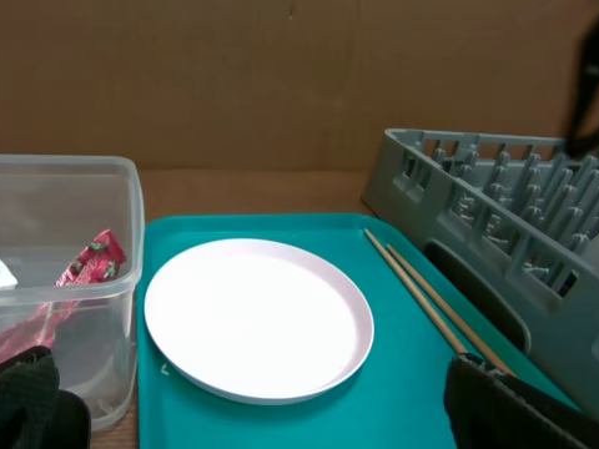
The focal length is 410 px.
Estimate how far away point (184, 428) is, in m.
0.253
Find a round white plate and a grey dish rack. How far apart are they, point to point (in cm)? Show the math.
Round white plate: pixel (258, 312), depth ≈ 34.7 cm
Grey dish rack: pixel (503, 210), depth ≈ 36.7 cm
Offset across the image ≈ 24.0 cm
Depth offset = 36.7 - 34.7 = 2.0 cm
Total distance = sqrt(offset across the image^2 + depth offset^2) = sqrt(24.0^2 + 2.0^2) = 24.1 cm
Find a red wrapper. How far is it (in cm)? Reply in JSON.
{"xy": [92, 268], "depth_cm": 29.1}
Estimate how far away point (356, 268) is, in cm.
42.9
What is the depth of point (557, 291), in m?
0.320
